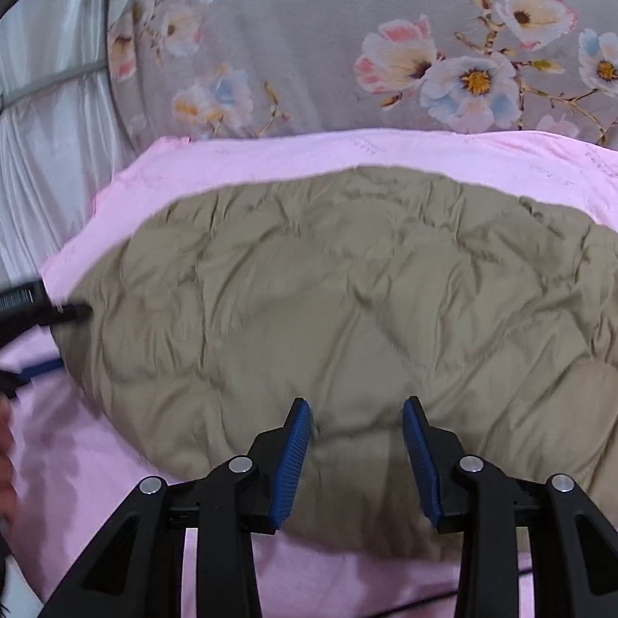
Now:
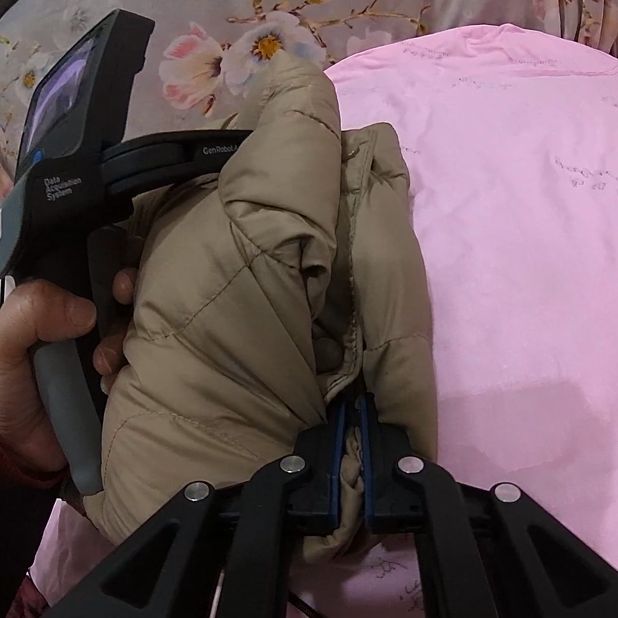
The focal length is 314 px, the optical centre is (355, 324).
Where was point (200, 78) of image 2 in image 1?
[399, 71]
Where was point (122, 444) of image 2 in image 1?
moved
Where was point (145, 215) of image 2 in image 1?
moved
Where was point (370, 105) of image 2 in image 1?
[576, 204]
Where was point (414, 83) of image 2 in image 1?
[604, 199]
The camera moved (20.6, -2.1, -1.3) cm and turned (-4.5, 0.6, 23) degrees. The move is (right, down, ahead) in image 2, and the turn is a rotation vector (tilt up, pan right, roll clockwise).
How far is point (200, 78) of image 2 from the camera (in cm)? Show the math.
Same point in image 1: (399, 71)
Lens distortion: too large to triangulate
Estimated depth ≈ 46.4 cm
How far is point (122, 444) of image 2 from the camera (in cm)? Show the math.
Same point in image 1: it moved, so can't triangulate
Estimated depth ≈ 8.0 cm
